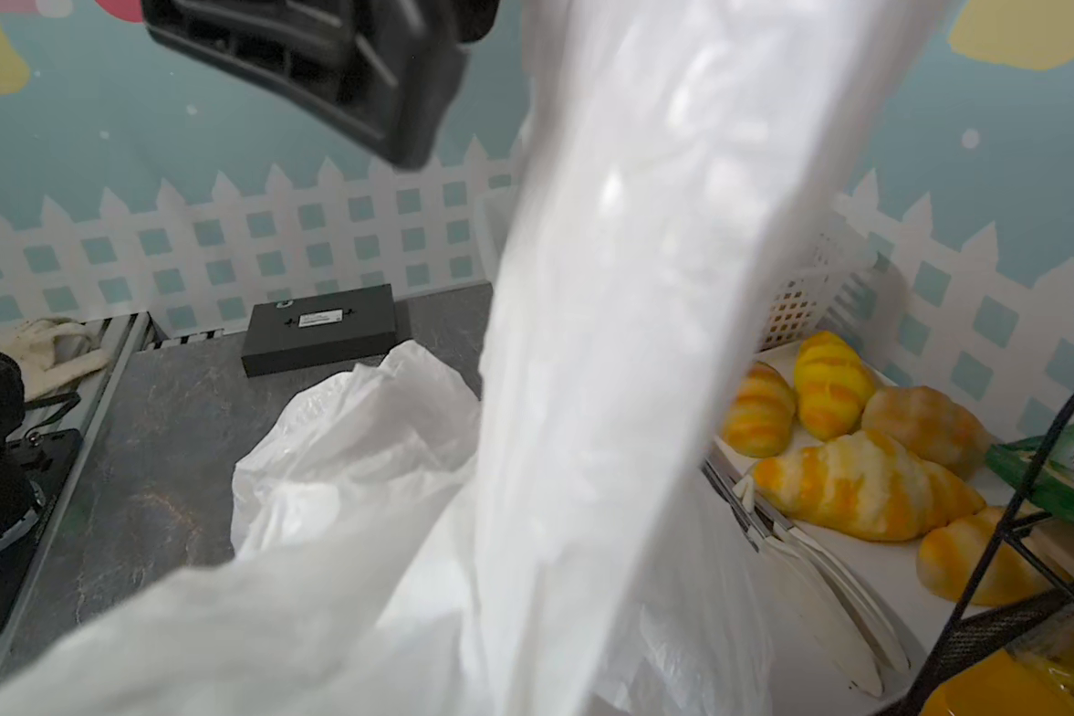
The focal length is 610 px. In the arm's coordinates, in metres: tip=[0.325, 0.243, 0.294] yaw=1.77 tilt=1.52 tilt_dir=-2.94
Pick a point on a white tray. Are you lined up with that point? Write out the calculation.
White tray: pixel (901, 611)
Spot straight below the gripper: (486, 652)
Gap right in the image ≈ 0.254 m
Gap up in the image ≈ 0.184 m
Image right, in the arm's axes = (cos(yaw), sin(yaw)) = (cos(1.77), sin(1.77)) = (-0.198, 0.980)
Image up, in the arm's axes = (-sin(yaw), cos(yaw)) = (-0.980, -0.198)
Move = gap right · image right + gap up · image up = 0.254 · (-0.198, 0.980) + 0.184 · (-0.980, -0.198) = (-0.231, 0.212) m
New position = tip + move = (0.325, 0.243) + (-0.231, 0.212) = (0.094, 0.455) m
Length of the move = √((-0.231)² + 0.212²) = 0.314 m
Lined up (within 0.02 m)? 0.314 ≥ 0.02, so no
